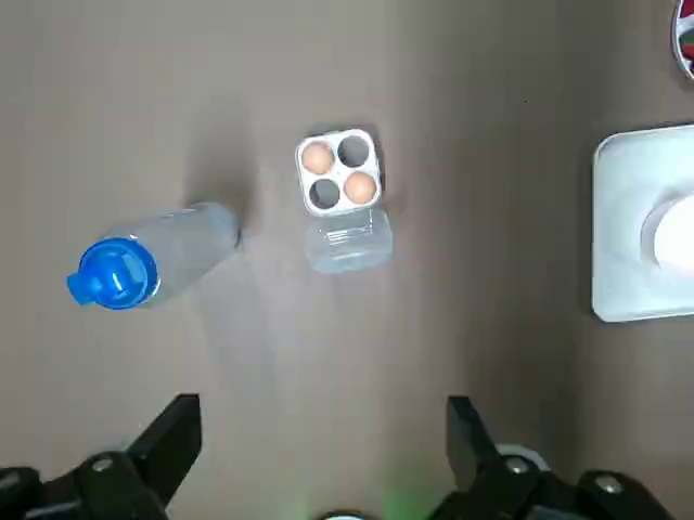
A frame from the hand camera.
The distance between the lens and the bottle seen at (143, 262) is 36.2 cm.
The distance between the lens and the egg box seen at (338, 168) is 55.0 cm.
The egg box seen at (338, 168) is roughly 10.6 cm across.
